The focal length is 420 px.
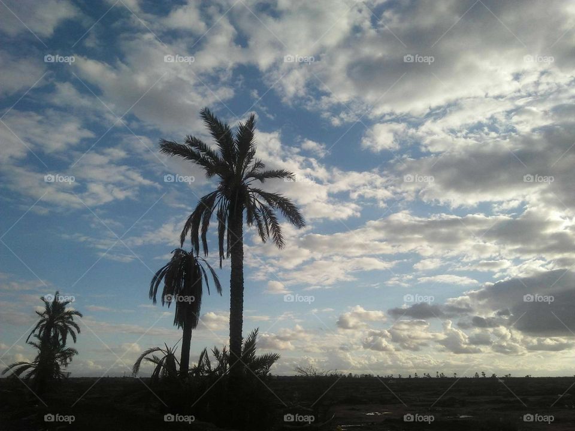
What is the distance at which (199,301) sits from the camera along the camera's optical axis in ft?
79.3

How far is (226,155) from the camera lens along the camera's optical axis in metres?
19.7

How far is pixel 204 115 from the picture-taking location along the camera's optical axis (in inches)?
773

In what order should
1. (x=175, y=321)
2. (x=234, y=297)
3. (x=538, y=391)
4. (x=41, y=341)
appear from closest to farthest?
(x=234, y=297)
(x=175, y=321)
(x=41, y=341)
(x=538, y=391)

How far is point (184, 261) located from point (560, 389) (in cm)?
5271

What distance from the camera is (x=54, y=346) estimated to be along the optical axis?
29.6 m

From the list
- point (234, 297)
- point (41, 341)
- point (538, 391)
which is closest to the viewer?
point (234, 297)

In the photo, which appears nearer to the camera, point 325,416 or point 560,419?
point 325,416

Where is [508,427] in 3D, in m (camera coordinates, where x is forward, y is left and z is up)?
(20.11, -10.46, -10.06)

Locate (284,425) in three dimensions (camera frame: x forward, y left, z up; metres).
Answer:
(16.70, 0.13, -8.26)

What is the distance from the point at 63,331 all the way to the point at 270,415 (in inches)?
1025

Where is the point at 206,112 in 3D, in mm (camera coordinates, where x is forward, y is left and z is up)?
(19609, 3750, 4774)

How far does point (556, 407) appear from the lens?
32875mm

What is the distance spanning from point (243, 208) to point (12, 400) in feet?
63.1

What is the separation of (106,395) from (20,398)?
6934 millimetres

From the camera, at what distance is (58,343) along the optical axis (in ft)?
109

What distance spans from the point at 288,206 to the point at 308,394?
898cm

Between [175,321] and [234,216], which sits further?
[175,321]

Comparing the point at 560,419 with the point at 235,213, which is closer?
the point at 235,213

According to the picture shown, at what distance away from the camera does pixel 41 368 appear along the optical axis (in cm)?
2503

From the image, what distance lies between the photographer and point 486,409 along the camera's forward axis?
3369 cm

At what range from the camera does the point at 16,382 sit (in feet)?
90.4

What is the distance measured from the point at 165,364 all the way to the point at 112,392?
24.9 metres
